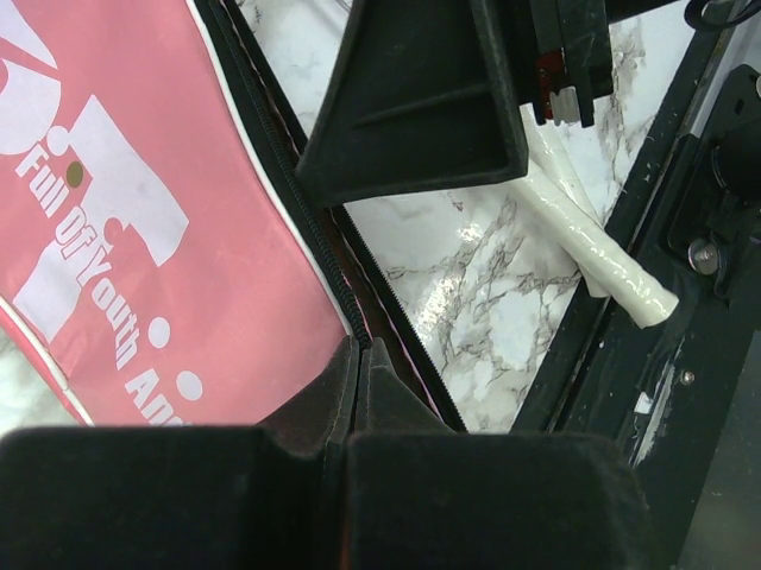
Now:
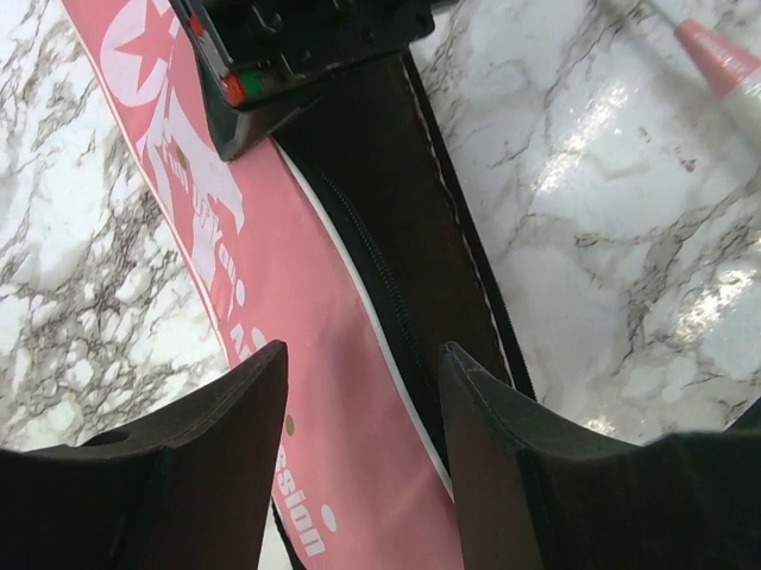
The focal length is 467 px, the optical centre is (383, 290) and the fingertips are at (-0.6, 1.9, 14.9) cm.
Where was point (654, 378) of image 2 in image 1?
[466, 382]
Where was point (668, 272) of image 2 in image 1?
[460, 293]
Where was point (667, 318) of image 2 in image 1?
[466, 331]
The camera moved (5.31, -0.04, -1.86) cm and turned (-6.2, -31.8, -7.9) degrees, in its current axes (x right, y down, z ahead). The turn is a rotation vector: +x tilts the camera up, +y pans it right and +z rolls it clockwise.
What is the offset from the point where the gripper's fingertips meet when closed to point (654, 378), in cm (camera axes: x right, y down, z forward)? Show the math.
Same point in image 1: (466, 382)
Lens distortion: small
Without the rotation = (466, 382) rotated by (6.2, 31.8, 7.9) degrees = (779, 384)
Disparity in x = 779 - 654 = 125 px
Pixels from centre = 779 - 383 = 396 px
Depth = (focal length * move right - pixels from centre * move ahead) / disparity = (467 * 5.31 - 396 * (-1.86)) / 125 = (2479.77 - (-736.56)) / 125 = 3216.33 / 125 = 25.7 cm
Right of the camera = (x - centre x) * depth / focal length = (654 - 383) * 25.7 / 467 = 14.9 cm
Down from the camera = (y - centre y) * depth / focal length = (378 - 290) * 25.7 / 467 = 4.8 cm
Offset = (right, down, depth) - fingertips = (14.9, 4.8, 25.7) - (-0.6, 1.9, 14.9) = (15.5, 2.9, 10.8) cm
Is that point where the fingertips would close? no
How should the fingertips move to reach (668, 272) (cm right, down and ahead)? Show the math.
Same point in image 1: (460, 293)
Lens distortion: small
Without the rotation = (460, 293) rotated by (6.2, 31.8, 7.9) degrees = (794, 270)
Disparity in x = 794 - 668 = 126 px
Pixels from centre = 794 - 383 = 411 px
Depth = (focal length * move right - pixels from centre * move ahead) / disparity = (467 * 5.31 - 411 * (-1.86)) / 126 = (2479.77 - (-764.46)) / 126 = 3244.23 / 126 = 25.7 cm
Right of the camera: about 15.9 cm
Down from the camera: about -1.0 cm
Offset = (right, down, depth) - fingertips = (15.9, -1.0, 25.7) - (-0.6, 1.9, 14.9) = (16.5, -2.9, 10.8) cm
Is that point where the fingertips would close? no
